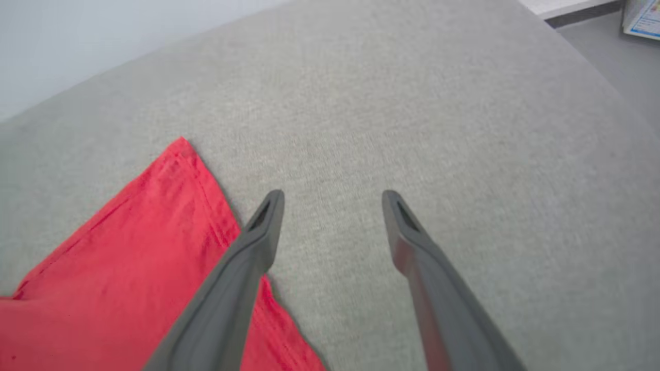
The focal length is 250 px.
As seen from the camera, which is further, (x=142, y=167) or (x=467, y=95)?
(x=142, y=167)

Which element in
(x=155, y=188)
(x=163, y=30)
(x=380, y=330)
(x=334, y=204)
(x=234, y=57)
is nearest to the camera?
(x=380, y=330)

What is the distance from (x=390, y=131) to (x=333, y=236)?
99 mm

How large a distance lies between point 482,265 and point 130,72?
0.485 m

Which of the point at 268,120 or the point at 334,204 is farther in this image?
the point at 268,120

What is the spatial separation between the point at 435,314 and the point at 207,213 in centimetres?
19.2

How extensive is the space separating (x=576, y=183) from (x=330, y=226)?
16.9cm

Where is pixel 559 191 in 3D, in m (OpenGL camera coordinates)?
(0.153, -0.006, -0.163)

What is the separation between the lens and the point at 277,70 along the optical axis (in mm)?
277

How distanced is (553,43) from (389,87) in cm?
15.7

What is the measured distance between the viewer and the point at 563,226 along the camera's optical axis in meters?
0.153

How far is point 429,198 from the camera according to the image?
0.589 feet

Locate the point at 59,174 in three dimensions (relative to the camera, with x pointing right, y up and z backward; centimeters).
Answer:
(-31.0, 0.9, -27.6)

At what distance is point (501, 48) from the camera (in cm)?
23.2

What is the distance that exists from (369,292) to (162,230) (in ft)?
0.580

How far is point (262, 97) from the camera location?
25.9cm

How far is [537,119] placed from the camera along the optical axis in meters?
0.189

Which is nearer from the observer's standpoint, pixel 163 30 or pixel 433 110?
pixel 433 110

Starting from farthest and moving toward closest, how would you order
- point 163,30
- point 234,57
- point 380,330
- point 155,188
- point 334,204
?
point 163,30 > point 234,57 > point 155,188 > point 334,204 > point 380,330

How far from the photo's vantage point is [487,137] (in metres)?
0.191

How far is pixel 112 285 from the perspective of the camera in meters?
0.200

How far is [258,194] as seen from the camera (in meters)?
0.207

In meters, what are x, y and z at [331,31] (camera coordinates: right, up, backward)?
(0.003, 0.177, -0.293)
